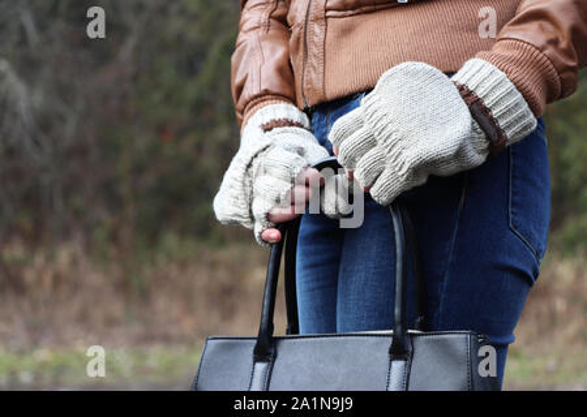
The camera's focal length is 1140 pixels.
Can you estimate how wide the blue jeans near (453, 248) actually is?
Roughly 1.3 feet
Can you estimate how wide the black handbag actually is?
Roughly 1.1 feet
Can you measure the cream knit fingerless glove near (428, 127) to the black handbag near (346, 351)?
Roughly 0.9 feet
how far away is the blue jeans near (453, 248) from the camera in this shot
Roughly 4.4 feet
